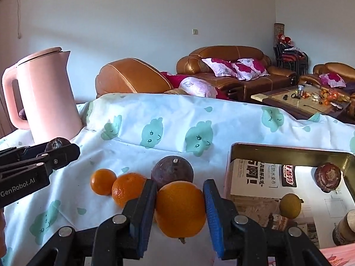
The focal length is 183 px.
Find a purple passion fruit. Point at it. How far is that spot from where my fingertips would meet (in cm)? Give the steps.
Where the fingertips would meet: pixel (179, 187), depth ~ 12.9 cm
Purple passion fruit: pixel (173, 170), depth ~ 19.5 cm
Ahead = object depth - fingertip depth = 19.5 - 12.9 = 6.6 cm
Right of the fingertips ~ -0.6 cm
Down from the fingertips ~ 0.0 cm
Total distance = sqrt(ahead**2 + right**2 + down**2) = sqrt(6.6**2 + (-0.6)**2 + 0.0**2) = 6.6 cm
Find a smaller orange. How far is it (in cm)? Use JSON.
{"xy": [102, 181], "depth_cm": 21.1}
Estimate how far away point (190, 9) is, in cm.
233.1
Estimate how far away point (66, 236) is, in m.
0.06
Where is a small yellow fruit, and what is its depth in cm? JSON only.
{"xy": [291, 205], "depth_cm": 15.8}
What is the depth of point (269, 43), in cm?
346.9
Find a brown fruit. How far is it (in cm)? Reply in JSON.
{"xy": [327, 176], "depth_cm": 17.7}
